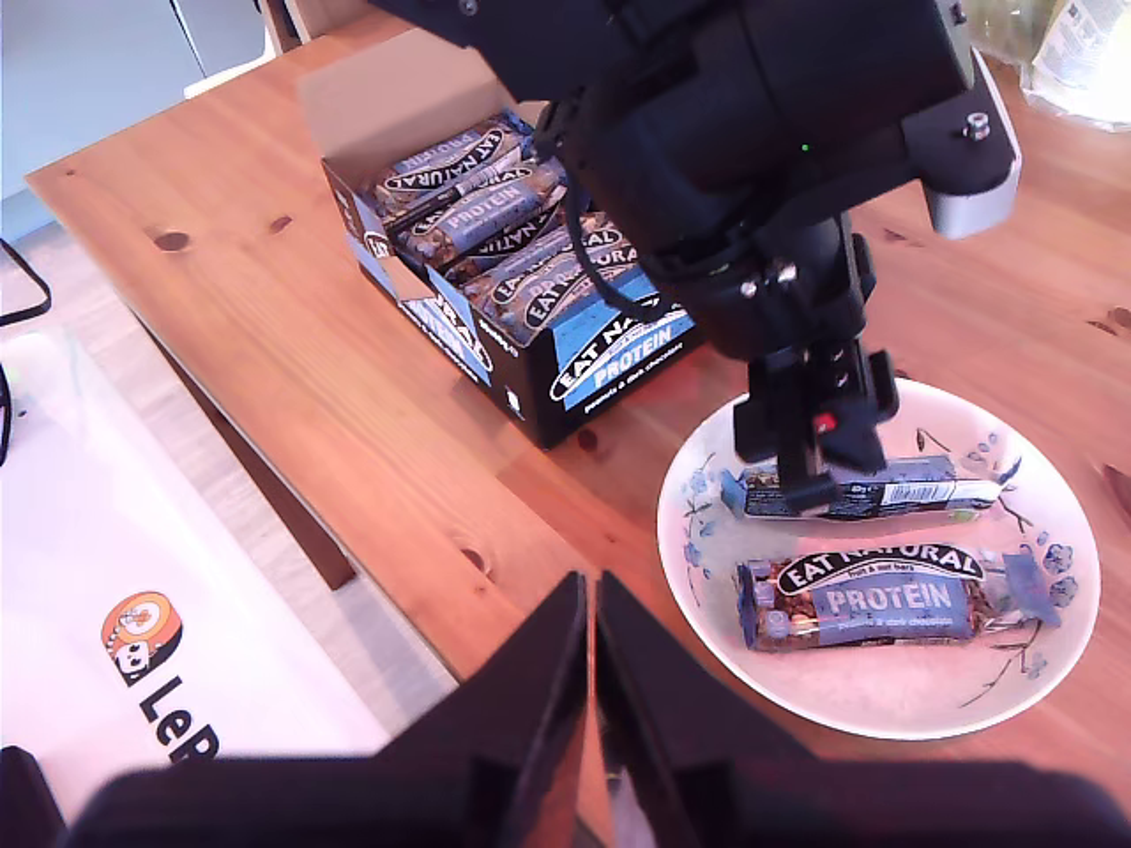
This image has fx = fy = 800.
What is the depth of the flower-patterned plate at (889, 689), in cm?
35.7
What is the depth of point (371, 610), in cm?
125.7
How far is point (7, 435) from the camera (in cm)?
49.1
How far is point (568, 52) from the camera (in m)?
0.204
